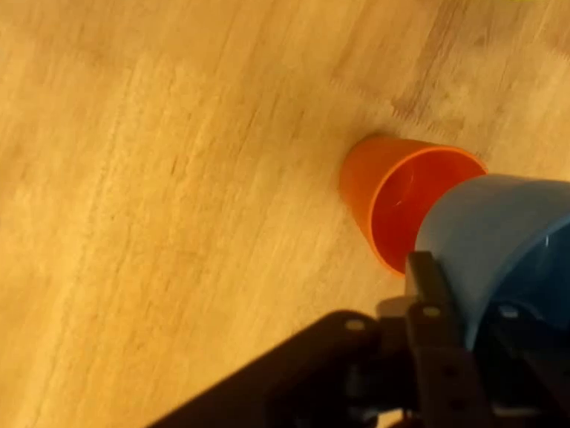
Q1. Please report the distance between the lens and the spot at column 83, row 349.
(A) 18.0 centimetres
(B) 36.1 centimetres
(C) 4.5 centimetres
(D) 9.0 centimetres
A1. (B) 36.1 centimetres

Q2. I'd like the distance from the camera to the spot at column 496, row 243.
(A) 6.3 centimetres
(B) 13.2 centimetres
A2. (B) 13.2 centimetres

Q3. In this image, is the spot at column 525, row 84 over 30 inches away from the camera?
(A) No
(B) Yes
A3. (A) No

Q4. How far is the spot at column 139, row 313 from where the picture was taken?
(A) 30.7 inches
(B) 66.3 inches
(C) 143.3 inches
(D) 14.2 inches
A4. (D) 14.2 inches

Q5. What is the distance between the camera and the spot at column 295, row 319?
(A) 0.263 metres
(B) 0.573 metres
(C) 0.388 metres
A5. (C) 0.388 metres

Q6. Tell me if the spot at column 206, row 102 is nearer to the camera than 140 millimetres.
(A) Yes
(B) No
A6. (B) No

